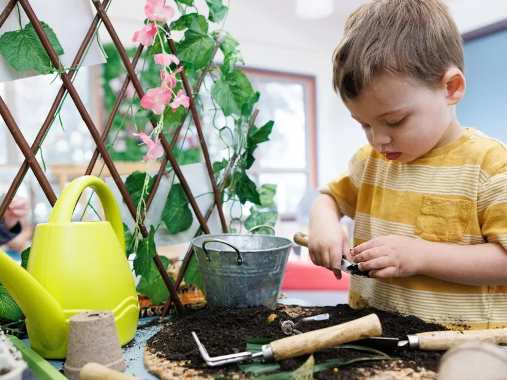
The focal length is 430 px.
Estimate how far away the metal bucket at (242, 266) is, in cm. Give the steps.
Opposite edges: (191, 244), (293, 244)
True size: about 17.1 cm
Apparent size = 293 - 191 = 102 px
Depth = focal length * true size / apparent size = 430 * 17.1 / 102 = 72.1 cm
